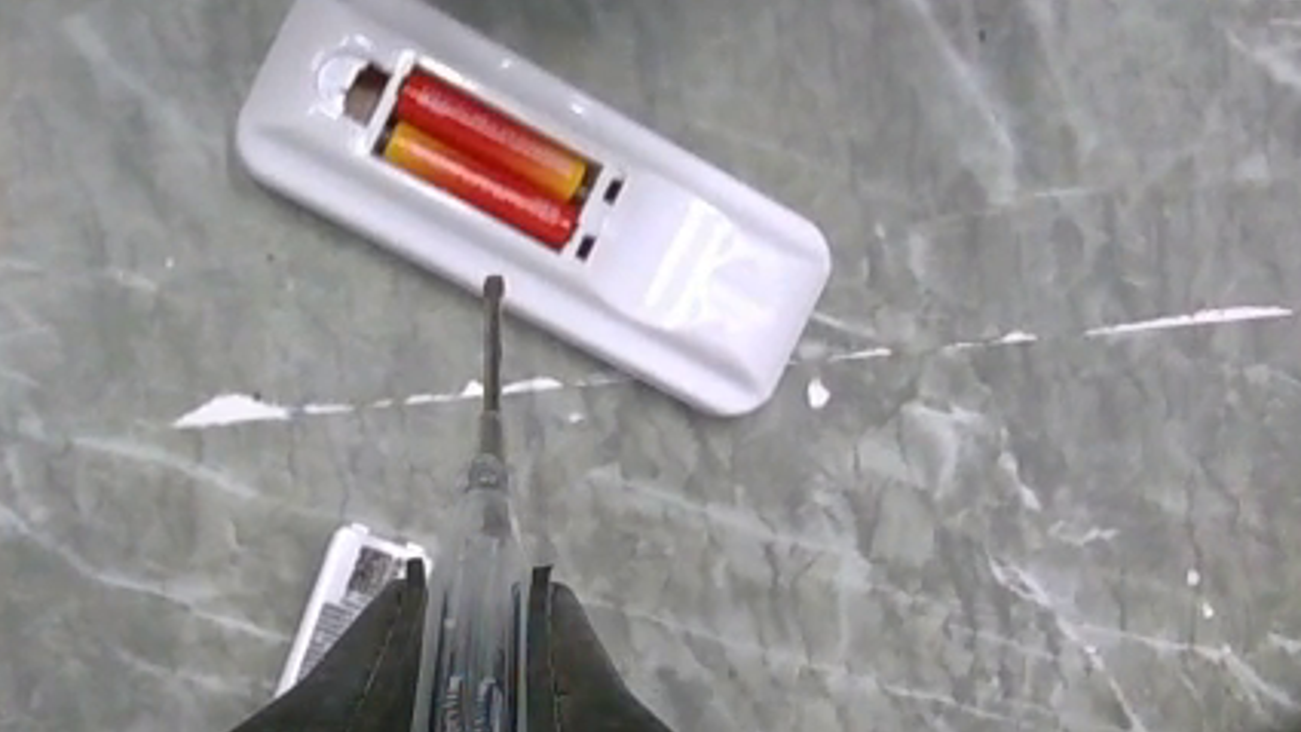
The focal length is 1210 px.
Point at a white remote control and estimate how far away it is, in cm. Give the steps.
Pixel: (696, 261)
Edges: (268, 53), (798, 335)
Apparent size = √((798 − 268)² + (335 − 53)²) = 600 px
Real size ≈ 13.6 cm
Distance from the camera = focal length × real size ÷ apparent size = 1210 × 13.6 ÷ 600 = 27.4 cm
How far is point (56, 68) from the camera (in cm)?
25.4
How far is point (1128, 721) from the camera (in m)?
0.32
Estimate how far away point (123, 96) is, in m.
0.26
